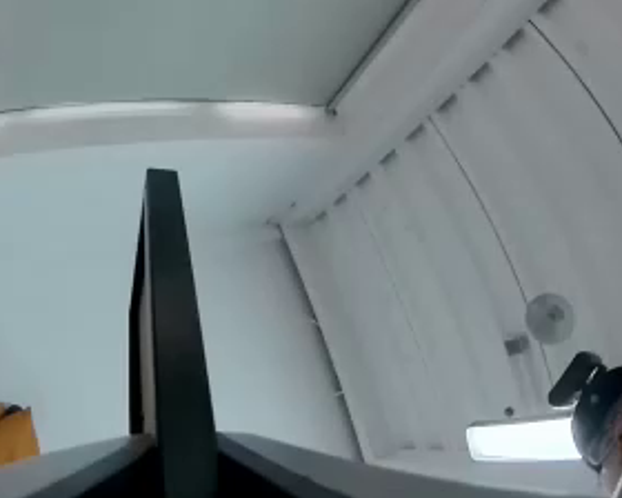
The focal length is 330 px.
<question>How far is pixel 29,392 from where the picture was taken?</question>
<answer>About 1.27 metres.</answer>
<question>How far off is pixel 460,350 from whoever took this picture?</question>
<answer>About 1.94 metres.</answer>
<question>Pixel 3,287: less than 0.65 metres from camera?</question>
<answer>Nope.</answer>
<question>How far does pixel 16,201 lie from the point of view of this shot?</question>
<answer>About 1.04 metres.</answer>
